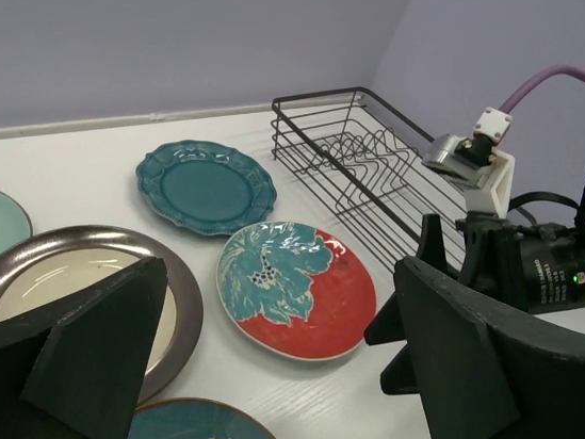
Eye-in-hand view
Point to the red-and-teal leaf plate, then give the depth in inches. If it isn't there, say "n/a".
x=295, y=289, 21.3 in
